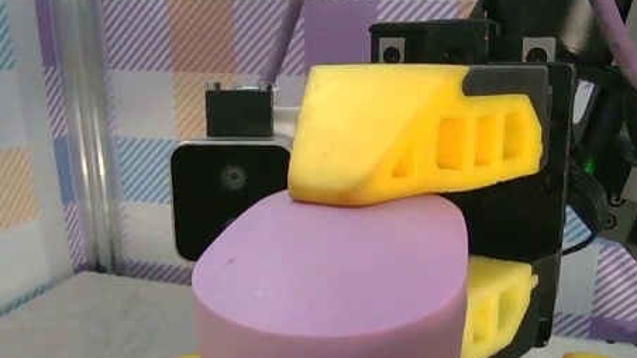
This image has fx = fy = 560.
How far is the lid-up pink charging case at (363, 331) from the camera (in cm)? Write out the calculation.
Physical size: about 3.5 cm
Opposite edges: (197, 327), (461, 334)
Apparent size = sqrt((461 - 197)^2 + (334 - 327)^2) = 264 px
Distance = focal length * physical size / apparent size = 560 * 3.5 / 264 = 7.4 cm
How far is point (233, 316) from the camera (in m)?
0.068
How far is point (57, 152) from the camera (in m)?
0.693
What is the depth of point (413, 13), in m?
0.611
